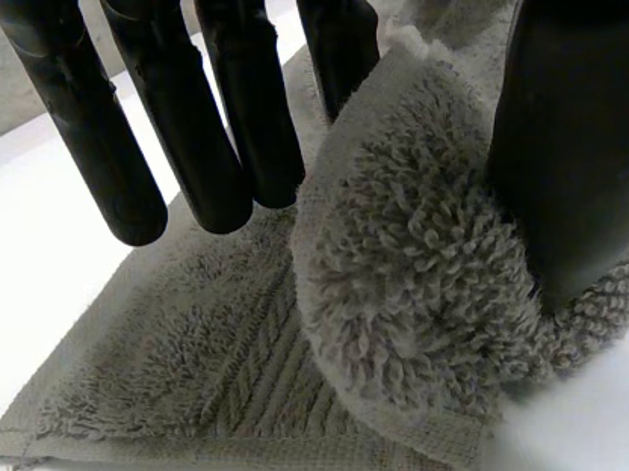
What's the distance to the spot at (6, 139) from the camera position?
21.6 inches

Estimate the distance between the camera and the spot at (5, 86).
22.4 inches

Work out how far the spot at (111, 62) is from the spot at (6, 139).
5.1 inches

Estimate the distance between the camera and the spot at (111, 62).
23.9 inches

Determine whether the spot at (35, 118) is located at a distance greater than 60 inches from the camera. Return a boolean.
false

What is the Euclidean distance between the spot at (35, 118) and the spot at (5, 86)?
1.5 inches

